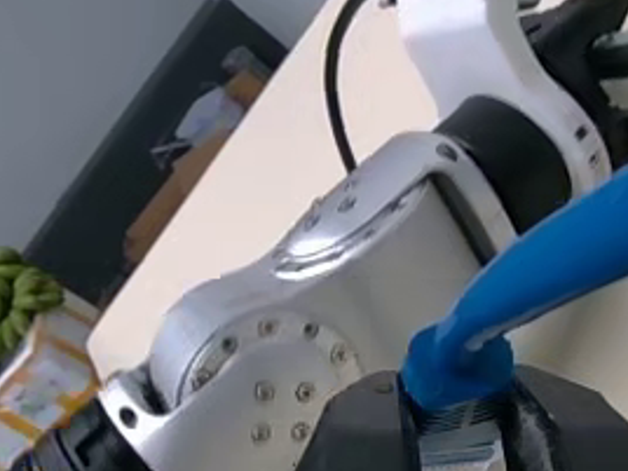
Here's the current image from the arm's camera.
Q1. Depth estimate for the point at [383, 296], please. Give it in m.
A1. 0.246 metres, roughly.

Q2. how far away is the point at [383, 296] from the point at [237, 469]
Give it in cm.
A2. About 6.0 centimetres, straight-line.

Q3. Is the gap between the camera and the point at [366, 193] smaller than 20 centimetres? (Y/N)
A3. N

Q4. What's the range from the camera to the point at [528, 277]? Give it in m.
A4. Somewhere near 0.066 metres.

